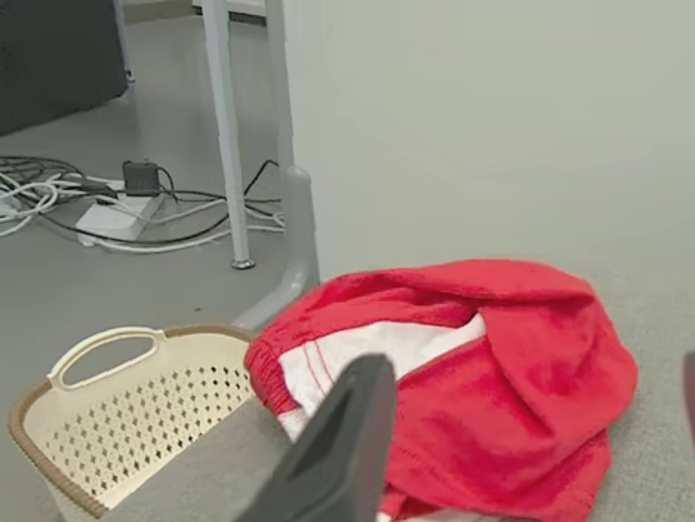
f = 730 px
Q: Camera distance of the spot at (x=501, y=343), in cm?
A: Roughly 30.4 centimetres.
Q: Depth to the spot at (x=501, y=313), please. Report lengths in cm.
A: Roughly 32.1 centimetres.
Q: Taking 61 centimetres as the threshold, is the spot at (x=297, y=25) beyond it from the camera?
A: Yes.
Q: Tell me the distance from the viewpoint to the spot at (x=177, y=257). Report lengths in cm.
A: Roughly 145.4 centimetres.
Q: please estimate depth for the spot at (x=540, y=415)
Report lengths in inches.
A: Roughly 10.6 inches.
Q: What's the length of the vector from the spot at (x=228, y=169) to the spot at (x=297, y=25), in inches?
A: Roughly 14.8 inches.
